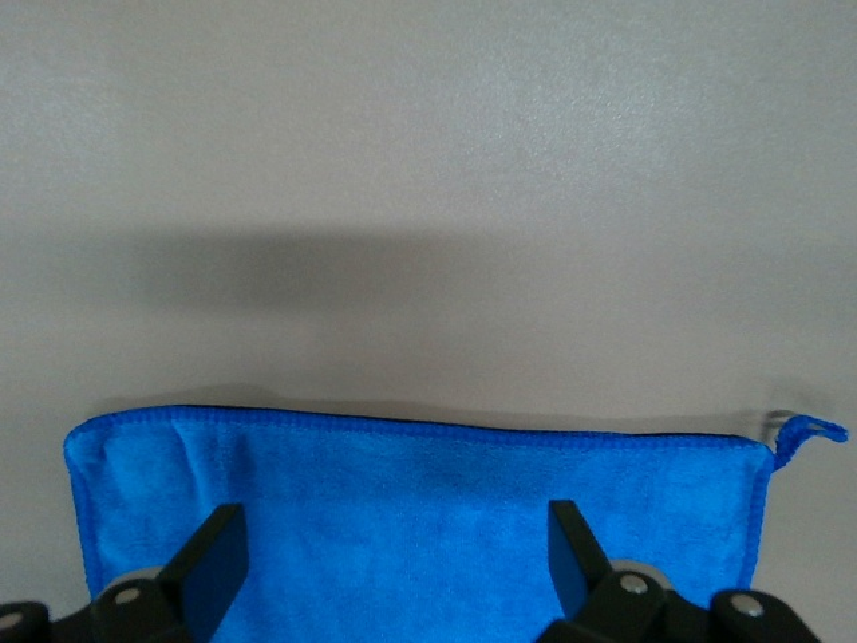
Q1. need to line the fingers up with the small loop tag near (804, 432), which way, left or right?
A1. Right

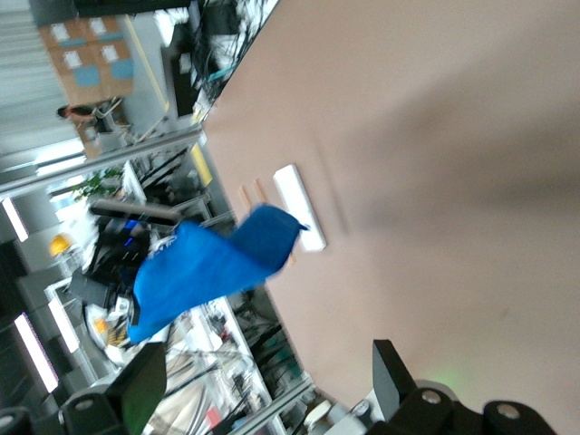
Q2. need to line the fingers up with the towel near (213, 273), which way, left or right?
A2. Left

